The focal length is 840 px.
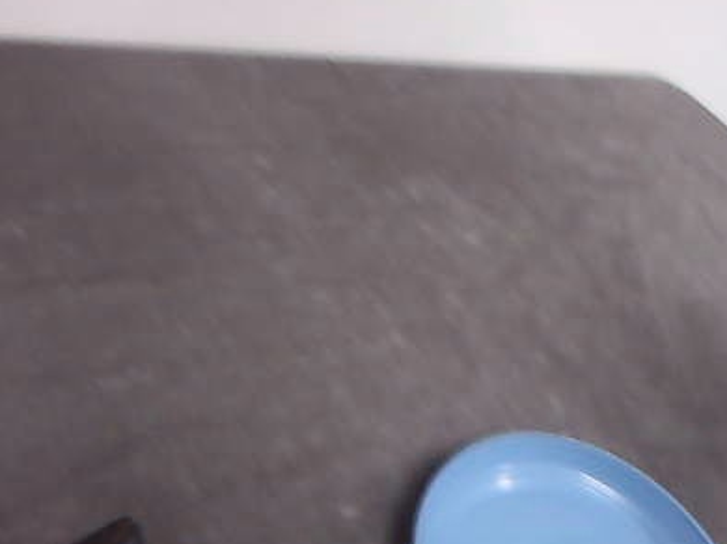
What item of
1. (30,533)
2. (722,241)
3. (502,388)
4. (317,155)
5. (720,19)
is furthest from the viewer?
(720,19)

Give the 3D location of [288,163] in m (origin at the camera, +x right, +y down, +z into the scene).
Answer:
(-0.060, -0.087, 0.701)

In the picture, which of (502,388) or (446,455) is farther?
(502,388)

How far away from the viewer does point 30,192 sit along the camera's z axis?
577 mm

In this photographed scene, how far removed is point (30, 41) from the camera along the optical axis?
71.7 centimetres

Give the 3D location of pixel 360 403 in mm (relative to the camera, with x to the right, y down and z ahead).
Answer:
(-2, 81, 520)

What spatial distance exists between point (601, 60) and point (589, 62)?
18 mm

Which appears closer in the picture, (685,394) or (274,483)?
(274,483)

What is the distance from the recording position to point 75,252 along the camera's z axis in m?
0.55

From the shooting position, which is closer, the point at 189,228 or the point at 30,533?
the point at 30,533

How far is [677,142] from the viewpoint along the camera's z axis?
3.278 feet

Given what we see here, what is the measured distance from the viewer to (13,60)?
68.8 centimetres

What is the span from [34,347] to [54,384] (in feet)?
0.09

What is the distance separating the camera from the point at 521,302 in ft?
2.14

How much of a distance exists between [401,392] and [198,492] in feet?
0.50

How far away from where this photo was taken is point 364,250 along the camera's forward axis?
25.24 inches

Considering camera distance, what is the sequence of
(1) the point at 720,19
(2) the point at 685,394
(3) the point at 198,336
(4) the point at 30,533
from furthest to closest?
1. (1) the point at 720,19
2. (2) the point at 685,394
3. (3) the point at 198,336
4. (4) the point at 30,533

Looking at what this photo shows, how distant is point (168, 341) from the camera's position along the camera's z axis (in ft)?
1.68

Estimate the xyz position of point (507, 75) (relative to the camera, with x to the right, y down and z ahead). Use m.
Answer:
(0.167, -0.227, 0.985)

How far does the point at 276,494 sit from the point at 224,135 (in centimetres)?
34.4

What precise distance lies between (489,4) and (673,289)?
384 mm

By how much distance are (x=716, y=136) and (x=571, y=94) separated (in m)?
0.21

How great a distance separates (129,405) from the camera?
46.9 cm
